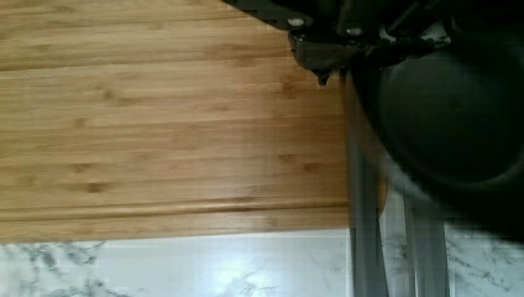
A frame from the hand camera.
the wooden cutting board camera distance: 11.6 inches
